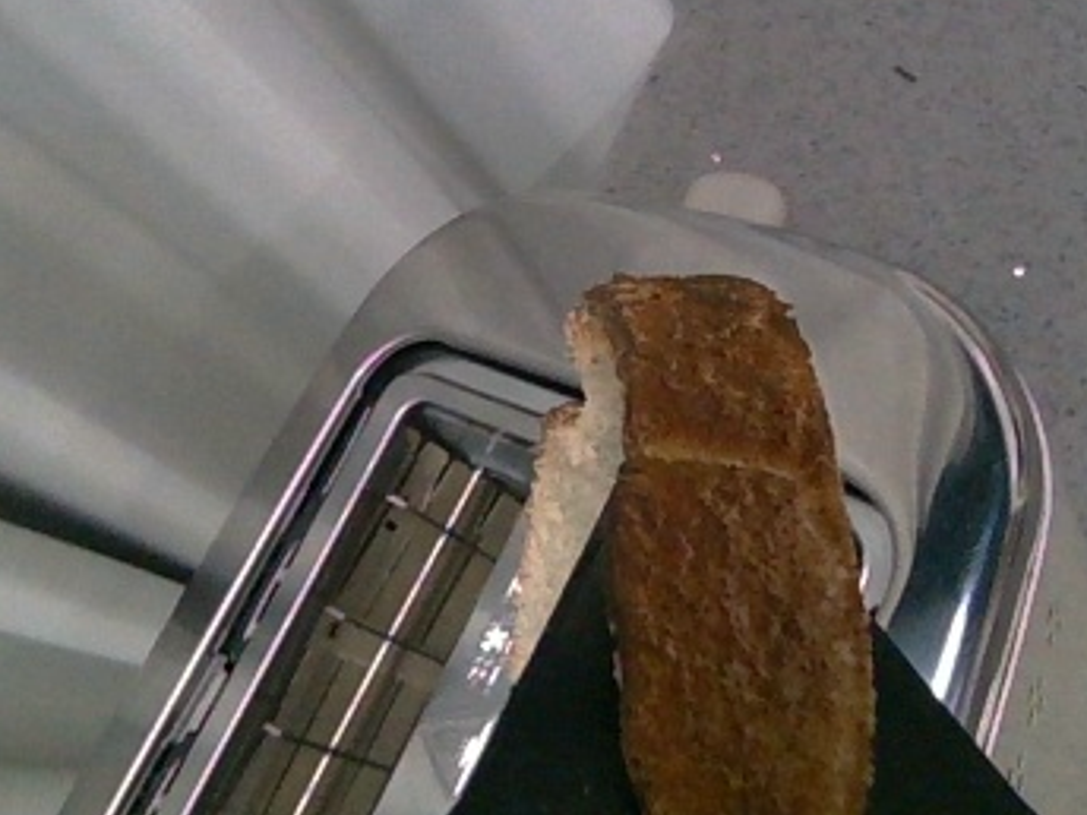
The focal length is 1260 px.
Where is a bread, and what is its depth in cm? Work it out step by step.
Pixel: (740, 623)
Endpoints: (618, 642), (857, 595)
Size in the image = √((857 - 618)² + (642 - 595)²) = 244 px
Physical size ≈ 1.4 cm
Distance from the camera = focal length × physical size / size in the image = 1260 × 1.4 / 244 = 7.2 cm
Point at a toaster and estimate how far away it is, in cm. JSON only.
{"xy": [304, 724], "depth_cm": 24.5}
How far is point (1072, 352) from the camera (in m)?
0.39
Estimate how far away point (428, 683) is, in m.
0.26
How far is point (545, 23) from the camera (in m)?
0.48
